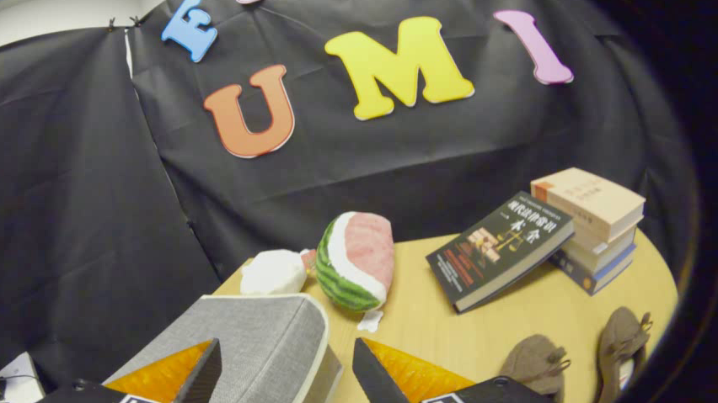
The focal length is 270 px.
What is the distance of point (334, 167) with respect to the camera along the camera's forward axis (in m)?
0.800

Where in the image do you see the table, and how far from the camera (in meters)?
[422,318], 0.439 meters

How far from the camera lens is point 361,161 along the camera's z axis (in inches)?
30.74

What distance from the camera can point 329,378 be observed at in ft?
0.975

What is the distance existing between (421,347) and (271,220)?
0.690 meters

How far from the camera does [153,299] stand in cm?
71.5

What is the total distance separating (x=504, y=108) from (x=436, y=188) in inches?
13.72

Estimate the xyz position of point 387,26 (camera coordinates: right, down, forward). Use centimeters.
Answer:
(12.3, -58.1, 62.5)

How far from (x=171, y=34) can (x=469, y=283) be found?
138.2 cm

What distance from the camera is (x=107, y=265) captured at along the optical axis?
0.588 meters

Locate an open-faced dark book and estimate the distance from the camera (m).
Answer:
[498,249], 0.452 m

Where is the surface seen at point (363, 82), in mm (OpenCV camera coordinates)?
(32, -389, 705)

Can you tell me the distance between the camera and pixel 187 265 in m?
0.882

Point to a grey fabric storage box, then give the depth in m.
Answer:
[262, 367], 0.193 m

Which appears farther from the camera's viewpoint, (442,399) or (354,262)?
(354,262)

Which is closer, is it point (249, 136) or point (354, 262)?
point (354, 262)

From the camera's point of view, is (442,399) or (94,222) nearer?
(442,399)

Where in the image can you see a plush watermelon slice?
(357,258)

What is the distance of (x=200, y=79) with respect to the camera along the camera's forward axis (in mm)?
776

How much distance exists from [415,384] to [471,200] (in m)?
0.734

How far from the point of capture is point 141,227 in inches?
29.19
